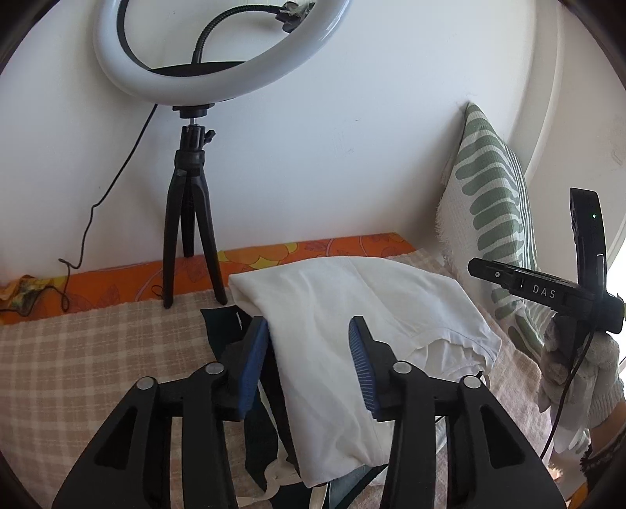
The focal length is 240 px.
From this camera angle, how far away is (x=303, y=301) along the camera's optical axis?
18.4 cm

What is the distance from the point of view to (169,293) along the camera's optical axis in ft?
0.811

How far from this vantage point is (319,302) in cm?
19.3

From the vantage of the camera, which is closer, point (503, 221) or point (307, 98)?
point (307, 98)

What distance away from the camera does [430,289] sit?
0.248 metres

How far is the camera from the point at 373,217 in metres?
0.508

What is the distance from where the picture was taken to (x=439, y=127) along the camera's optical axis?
16.49 inches

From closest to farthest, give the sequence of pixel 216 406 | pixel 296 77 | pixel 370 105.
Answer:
pixel 216 406, pixel 296 77, pixel 370 105

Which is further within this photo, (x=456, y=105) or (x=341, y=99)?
(x=456, y=105)

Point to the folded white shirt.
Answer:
(352, 313)

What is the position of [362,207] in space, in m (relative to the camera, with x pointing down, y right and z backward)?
(-0.105, 0.109, -0.470)

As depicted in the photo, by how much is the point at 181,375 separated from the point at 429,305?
263mm

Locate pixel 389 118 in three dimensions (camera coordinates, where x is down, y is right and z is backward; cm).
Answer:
(-24.8, 14.3, -35.2)

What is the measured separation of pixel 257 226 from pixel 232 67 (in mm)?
255

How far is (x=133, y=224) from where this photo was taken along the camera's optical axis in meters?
0.259

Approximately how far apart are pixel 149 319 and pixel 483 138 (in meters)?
0.723

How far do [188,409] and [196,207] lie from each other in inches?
8.11

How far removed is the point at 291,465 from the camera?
0.114 metres
